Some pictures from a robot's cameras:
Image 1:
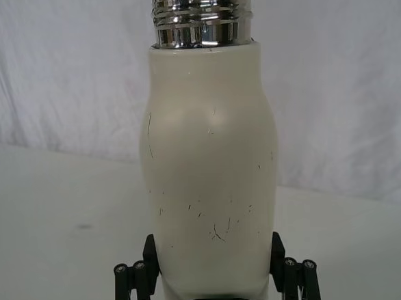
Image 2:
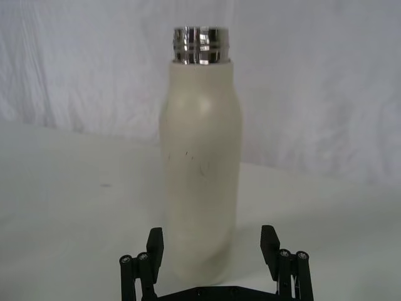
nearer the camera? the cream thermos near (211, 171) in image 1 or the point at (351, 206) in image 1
The cream thermos near (211, 171) in image 1

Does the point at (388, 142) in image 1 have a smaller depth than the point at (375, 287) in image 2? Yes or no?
No

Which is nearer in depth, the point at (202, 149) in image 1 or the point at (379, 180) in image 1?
The point at (202, 149) in image 1

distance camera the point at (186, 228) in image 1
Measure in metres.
0.128 m

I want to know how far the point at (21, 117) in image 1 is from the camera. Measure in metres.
0.635 m

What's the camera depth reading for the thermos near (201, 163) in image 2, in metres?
0.177 m

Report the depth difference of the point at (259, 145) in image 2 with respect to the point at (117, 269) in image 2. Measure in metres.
0.274 m

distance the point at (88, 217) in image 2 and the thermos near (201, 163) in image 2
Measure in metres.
0.236 m

